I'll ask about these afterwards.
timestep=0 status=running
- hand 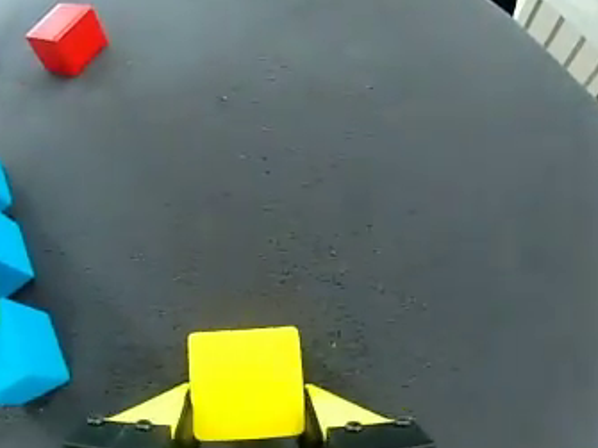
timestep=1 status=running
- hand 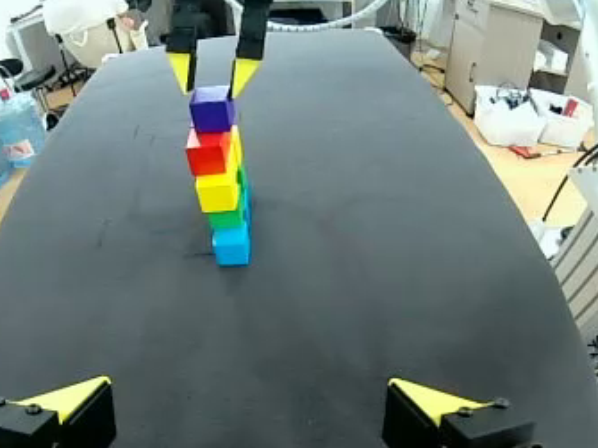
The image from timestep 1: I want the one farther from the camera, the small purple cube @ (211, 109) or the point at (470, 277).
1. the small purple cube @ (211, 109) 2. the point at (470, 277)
2. the point at (470, 277)

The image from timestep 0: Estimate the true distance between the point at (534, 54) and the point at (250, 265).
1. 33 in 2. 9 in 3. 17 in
2. 9 in

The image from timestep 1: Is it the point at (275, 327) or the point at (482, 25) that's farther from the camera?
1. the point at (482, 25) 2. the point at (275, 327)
1. the point at (482, 25)

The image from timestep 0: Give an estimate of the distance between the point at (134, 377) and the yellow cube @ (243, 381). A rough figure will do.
2 in

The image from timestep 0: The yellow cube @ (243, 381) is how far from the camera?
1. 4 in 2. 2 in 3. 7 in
1. 4 in

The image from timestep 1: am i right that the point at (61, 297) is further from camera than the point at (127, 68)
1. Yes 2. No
2. No

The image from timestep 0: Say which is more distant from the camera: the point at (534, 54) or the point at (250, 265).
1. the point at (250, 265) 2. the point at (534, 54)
2. the point at (534, 54)

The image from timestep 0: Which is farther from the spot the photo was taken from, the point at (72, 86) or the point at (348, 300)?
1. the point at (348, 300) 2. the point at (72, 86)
2. the point at (72, 86)

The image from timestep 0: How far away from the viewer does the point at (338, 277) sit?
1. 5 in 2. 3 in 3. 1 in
1. 5 in

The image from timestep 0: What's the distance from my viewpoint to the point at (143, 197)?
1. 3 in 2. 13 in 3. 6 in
3. 6 in

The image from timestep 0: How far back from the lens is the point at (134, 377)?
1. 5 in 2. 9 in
1. 5 in

